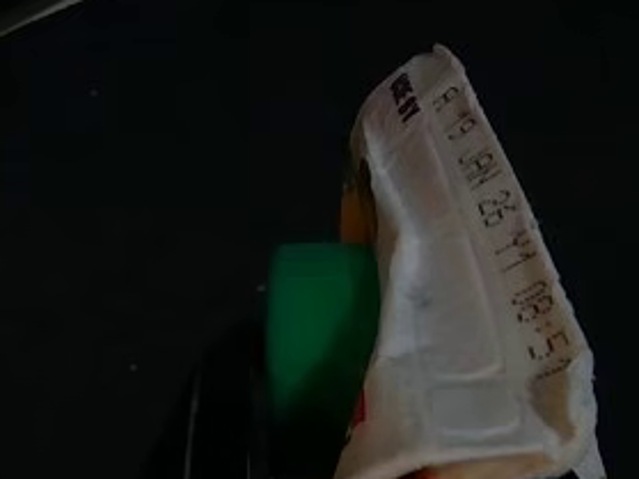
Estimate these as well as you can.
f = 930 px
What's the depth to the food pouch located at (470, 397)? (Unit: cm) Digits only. 7.8
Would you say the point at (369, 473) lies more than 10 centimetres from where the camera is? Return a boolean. false
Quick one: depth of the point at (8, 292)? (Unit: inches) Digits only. 26.3
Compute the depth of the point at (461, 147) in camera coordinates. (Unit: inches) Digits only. 4.1
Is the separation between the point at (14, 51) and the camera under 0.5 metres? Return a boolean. false
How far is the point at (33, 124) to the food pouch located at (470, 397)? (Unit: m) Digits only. 0.665
